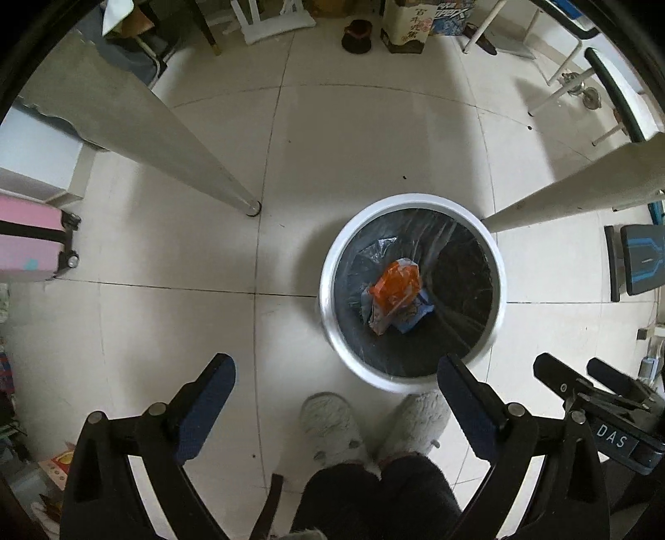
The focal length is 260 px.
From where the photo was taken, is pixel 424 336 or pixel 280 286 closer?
pixel 424 336

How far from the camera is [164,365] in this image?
0.570 metres

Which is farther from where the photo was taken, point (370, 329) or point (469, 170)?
point (469, 170)

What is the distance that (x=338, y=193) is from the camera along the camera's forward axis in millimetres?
573

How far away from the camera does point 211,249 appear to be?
0.575 metres

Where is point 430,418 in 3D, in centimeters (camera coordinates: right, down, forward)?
(21.2, 30.8, 48.7)

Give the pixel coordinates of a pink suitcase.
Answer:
[29, 241]

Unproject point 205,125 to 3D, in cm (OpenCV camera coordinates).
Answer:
(-38.8, -46.5, 58.4)

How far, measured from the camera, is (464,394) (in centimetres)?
8.7

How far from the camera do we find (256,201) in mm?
546

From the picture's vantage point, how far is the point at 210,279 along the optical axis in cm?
57.4

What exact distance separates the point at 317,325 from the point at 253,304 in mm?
157

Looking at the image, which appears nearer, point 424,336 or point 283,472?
point 424,336

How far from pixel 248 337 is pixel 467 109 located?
85.9 centimetres

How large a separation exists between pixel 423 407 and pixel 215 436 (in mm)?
564

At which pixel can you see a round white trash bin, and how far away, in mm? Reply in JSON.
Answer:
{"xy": [328, 290], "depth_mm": 333}

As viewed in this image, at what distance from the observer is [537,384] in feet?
1.863

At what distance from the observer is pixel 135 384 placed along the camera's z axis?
1.864ft

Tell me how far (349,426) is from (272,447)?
0.239 m
